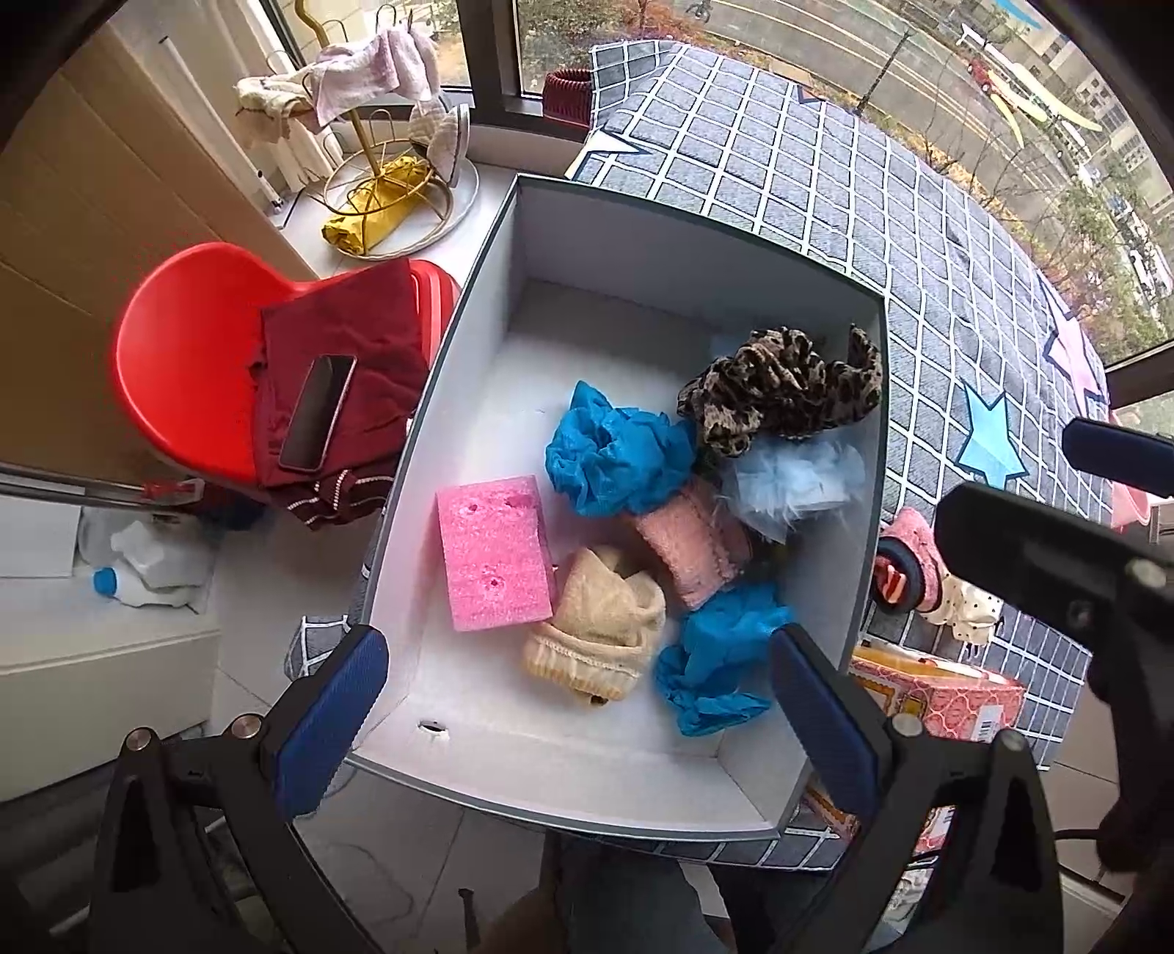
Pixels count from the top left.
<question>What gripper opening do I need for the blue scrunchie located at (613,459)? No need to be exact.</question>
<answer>I'd put it at 3 inches.</answer>
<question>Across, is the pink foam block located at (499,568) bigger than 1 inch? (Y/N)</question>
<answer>Y.</answer>
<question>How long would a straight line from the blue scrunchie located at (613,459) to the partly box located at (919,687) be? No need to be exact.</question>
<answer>Around 6 inches, point to point.</answer>
